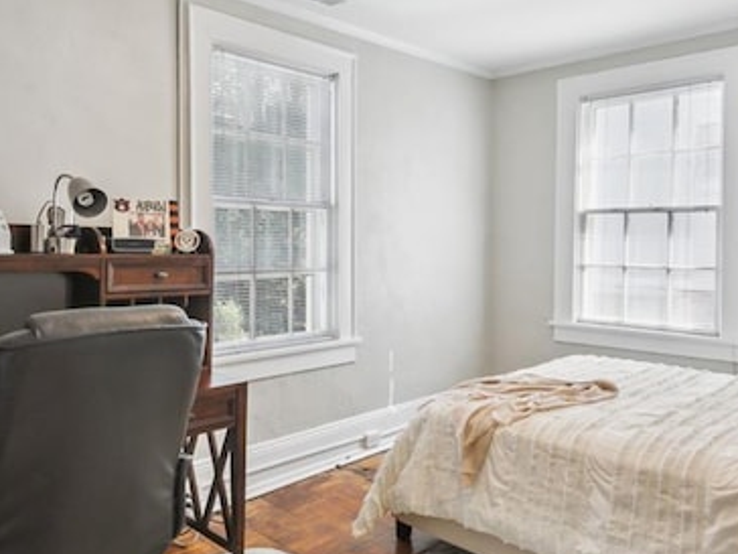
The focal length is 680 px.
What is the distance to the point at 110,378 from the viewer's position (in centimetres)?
158

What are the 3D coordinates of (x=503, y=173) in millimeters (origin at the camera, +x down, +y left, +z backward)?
(-745, -971, -5035)

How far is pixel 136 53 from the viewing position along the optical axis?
9.82 ft

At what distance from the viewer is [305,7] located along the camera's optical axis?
3618 mm

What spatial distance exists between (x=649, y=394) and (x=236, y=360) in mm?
1895

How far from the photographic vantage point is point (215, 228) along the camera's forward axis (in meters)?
3.40

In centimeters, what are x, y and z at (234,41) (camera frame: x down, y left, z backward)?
(-114, 66, -335)

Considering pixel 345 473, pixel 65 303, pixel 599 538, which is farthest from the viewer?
pixel 345 473

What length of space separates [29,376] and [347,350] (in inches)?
103

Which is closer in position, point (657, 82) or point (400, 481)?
point (400, 481)

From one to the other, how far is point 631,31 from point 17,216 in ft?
11.3

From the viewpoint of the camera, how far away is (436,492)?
2.55m

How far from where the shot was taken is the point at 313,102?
3.89 metres

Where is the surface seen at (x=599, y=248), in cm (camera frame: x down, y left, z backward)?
(-18, -152, -460)

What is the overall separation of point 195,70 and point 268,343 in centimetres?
143

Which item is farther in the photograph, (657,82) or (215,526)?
(657,82)

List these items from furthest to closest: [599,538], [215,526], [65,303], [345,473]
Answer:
1. [345,473]
2. [215,526]
3. [65,303]
4. [599,538]

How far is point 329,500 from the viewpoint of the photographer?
3381mm

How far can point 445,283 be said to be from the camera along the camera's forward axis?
15.5 ft

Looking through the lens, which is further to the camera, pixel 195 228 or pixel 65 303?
pixel 195 228

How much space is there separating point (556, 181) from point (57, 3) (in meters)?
3.25

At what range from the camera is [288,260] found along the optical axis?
12.5ft

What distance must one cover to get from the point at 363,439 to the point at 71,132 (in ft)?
7.80
